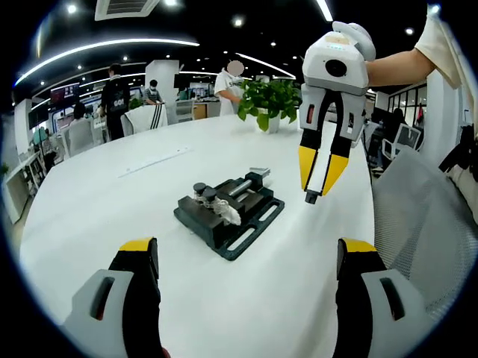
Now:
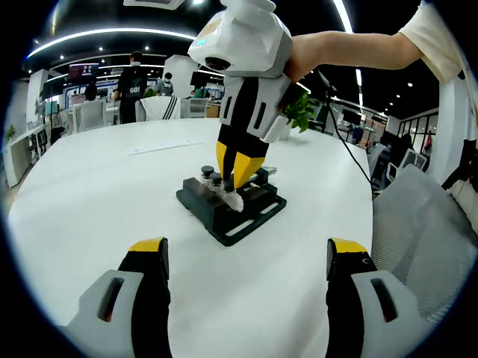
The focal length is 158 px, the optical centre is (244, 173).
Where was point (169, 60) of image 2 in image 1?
[149, 66]
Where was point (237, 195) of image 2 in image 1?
[232, 209]
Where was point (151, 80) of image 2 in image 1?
[134, 89]
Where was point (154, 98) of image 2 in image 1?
[138, 109]
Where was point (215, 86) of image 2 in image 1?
[199, 85]
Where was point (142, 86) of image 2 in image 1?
[125, 97]
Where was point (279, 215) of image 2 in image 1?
[279, 218]
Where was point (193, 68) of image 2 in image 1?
[174, 71]
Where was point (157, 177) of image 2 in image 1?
[152, 196]
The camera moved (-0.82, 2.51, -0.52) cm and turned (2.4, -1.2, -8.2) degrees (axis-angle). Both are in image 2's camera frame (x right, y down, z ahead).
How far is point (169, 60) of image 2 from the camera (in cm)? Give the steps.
In image 1: (149, 66)
Lens distortion: too large to triangulate
Estimated depth: about 393.6 cm
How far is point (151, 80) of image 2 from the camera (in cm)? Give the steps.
In image 1: (134, 89)
Lens distortion: too large to triangulate
Estimated depth: about 407.6 cm
